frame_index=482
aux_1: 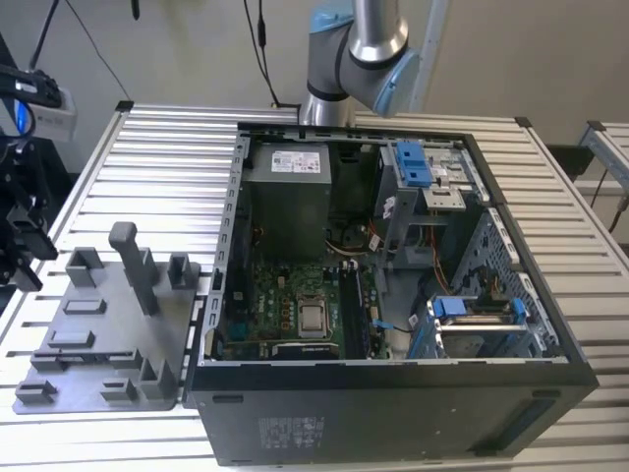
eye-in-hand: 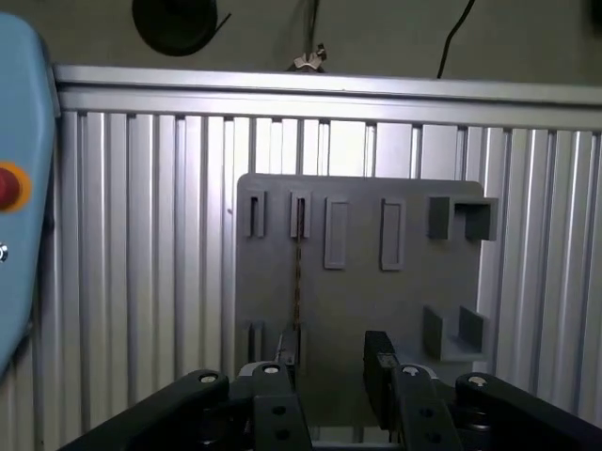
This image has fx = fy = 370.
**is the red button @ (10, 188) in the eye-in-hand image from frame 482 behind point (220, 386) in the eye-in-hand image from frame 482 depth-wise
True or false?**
True.

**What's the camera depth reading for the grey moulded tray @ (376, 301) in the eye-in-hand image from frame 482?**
12.4 in.

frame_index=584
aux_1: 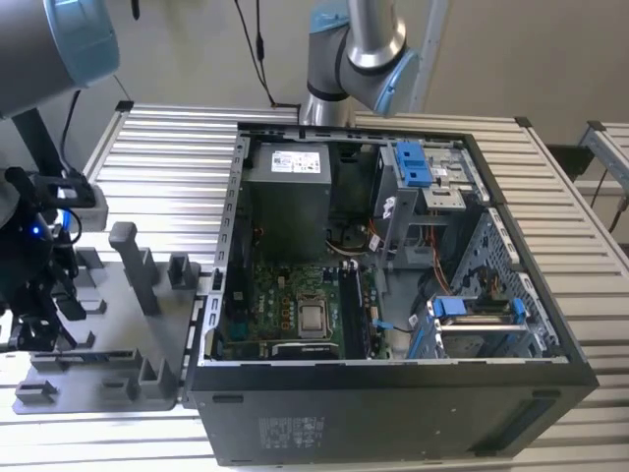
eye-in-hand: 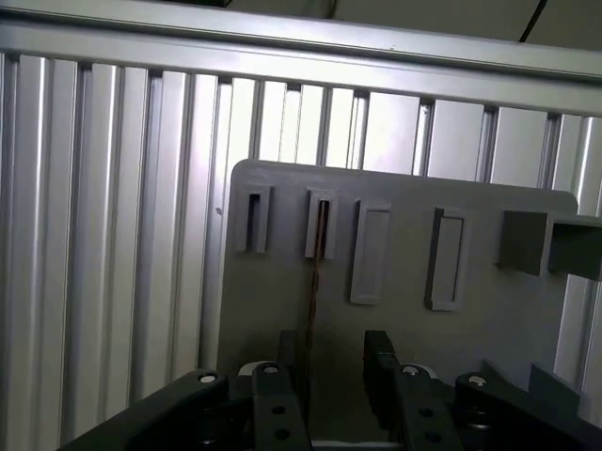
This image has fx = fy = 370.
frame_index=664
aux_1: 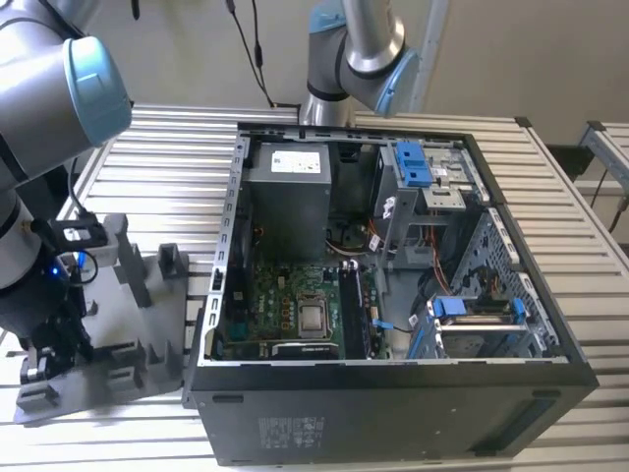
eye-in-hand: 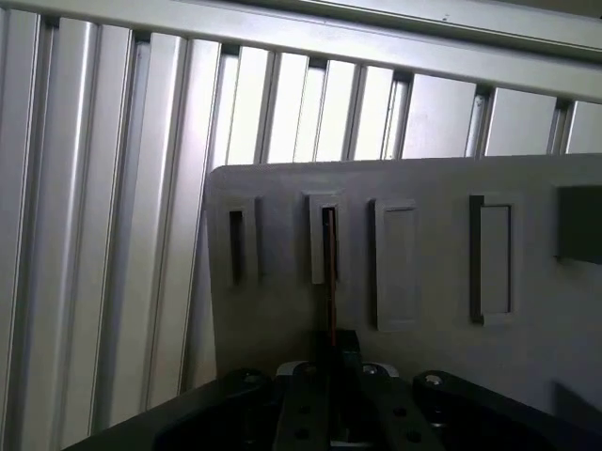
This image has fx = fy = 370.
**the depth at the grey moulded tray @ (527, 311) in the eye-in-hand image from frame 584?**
8.8 in.

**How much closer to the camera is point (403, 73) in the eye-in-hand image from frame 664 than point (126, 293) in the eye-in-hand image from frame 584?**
1.9 in.

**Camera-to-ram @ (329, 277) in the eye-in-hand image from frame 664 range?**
6.4 in.

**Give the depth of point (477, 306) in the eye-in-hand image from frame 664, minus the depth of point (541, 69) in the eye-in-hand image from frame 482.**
-37.8 in.

